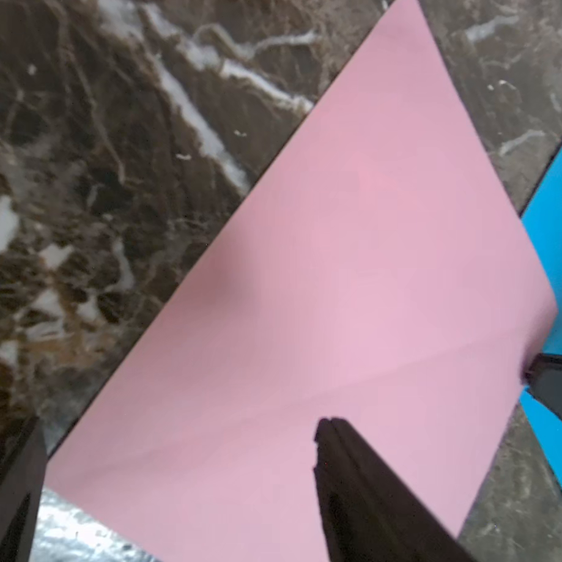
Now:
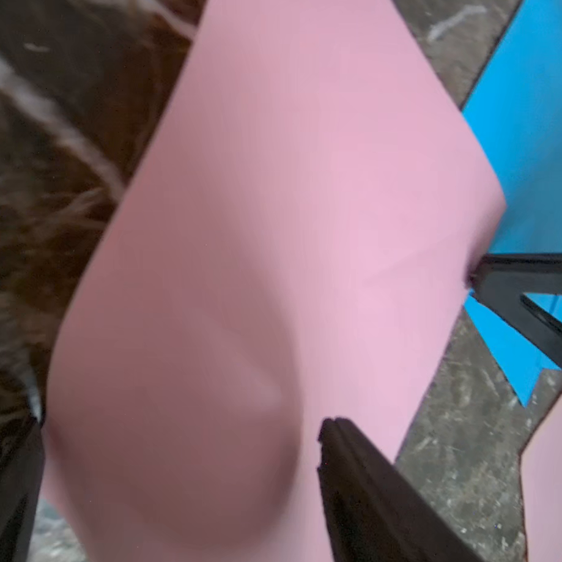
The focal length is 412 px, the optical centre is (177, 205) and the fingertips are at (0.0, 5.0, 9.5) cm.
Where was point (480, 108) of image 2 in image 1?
[536, 215]
